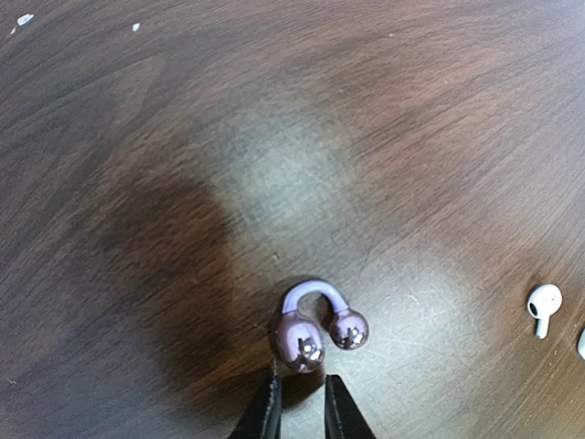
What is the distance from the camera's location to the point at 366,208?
0.10 meters

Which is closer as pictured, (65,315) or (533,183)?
(65,315)

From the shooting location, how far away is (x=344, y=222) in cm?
9.8

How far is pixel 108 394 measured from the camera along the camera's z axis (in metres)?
0.08

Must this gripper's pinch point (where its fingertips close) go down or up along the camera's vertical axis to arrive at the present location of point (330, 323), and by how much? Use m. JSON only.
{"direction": "up", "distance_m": 0.022}

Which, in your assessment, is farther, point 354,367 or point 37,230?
point 354,367

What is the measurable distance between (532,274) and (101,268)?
0.18 meters

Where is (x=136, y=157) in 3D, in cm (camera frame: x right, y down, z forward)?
(-5.0, -2.2, 8.3)

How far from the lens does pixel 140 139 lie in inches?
3.26

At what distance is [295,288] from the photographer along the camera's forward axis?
95 millimetres

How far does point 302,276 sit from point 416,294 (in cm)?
4.4

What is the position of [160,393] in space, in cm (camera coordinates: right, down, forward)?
(-4.7, 5.6, 8.7)

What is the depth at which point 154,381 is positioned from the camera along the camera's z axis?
8.6 centimetres

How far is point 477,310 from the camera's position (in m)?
0.11

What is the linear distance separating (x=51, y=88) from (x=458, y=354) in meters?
0.19

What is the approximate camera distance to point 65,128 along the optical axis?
7.6 centimetres

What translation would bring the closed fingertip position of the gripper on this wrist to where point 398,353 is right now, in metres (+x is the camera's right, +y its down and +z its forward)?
(0.036, -0.006, 0.012)

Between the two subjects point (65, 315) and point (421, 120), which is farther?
point (421, 120)

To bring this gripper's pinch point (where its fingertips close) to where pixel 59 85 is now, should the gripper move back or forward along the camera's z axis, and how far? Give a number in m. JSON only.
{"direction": "back", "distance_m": 0.019}

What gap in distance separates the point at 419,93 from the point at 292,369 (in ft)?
0.35

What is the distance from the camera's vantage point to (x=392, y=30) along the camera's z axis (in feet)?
0.33

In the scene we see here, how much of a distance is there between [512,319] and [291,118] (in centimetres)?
13.4

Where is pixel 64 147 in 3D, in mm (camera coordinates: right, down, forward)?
(-76, -26, 77)

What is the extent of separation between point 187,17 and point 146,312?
98 mm

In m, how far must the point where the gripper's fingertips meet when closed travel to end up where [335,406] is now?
0.02
